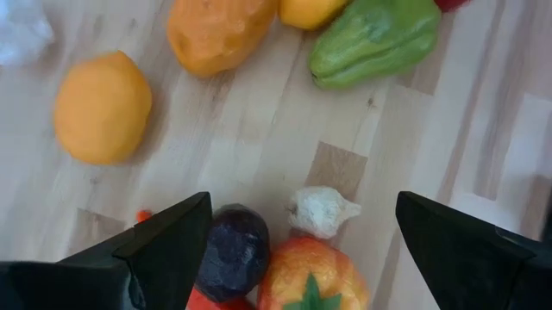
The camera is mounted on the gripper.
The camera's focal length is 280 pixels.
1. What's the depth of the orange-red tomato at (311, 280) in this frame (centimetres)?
18.1 cm, roughly.
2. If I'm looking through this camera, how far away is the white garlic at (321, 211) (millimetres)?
203 mm.
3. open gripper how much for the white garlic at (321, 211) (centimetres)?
4.8 cm
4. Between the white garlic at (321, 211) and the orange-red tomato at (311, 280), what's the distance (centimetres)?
~4.7 cm
